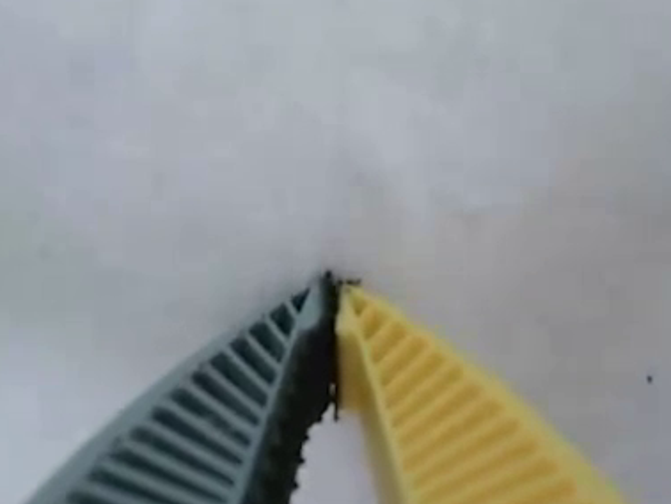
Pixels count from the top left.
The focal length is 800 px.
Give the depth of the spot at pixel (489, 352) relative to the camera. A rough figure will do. approx. 0.13m
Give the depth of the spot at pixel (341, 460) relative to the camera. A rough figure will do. approx. 0.15m
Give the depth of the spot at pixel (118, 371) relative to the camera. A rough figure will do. approx. 0.14m
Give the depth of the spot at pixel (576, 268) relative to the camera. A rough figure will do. approx. 0.13m
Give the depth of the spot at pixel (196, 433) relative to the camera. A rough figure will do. approx. 0.11m
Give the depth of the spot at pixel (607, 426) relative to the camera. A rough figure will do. approx. 0.13m
